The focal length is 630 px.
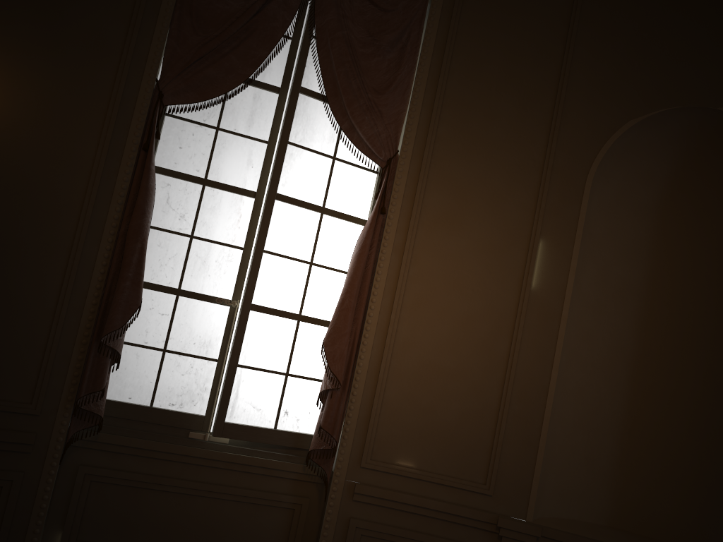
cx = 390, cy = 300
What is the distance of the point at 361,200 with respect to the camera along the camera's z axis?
3.64 m

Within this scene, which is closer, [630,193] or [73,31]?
[73,31]

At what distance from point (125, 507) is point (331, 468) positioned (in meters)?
1.09

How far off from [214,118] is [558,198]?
1937mm

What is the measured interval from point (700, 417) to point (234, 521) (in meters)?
2.56

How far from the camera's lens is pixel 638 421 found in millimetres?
3504

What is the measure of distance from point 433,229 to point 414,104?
0.71 m

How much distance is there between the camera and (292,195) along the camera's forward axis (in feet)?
11.4

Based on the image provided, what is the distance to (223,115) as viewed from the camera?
348 centimetres

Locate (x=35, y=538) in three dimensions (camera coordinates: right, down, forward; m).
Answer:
(-1.64, 1.11, 2.90)

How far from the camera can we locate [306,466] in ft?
11.4

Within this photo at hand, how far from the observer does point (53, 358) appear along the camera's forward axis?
2.92 m

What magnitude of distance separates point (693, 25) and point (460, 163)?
1415mm

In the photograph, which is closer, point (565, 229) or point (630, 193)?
point (565, 229)

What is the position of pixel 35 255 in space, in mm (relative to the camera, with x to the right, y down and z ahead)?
(-1642, -204, 2899)

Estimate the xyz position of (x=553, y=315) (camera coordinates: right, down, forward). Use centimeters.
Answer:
(85, 8, 329)

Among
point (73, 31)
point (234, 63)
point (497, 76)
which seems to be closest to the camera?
point (73, 31)

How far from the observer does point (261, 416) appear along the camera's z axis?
3.39 m

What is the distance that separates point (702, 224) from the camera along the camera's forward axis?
3536mm

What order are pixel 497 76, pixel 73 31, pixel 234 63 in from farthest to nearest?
pixel 497 76 → pixel 234 63 → pixel 73 31

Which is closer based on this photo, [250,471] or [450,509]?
[450,509]

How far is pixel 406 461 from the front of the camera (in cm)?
329

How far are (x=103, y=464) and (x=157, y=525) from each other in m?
0.43
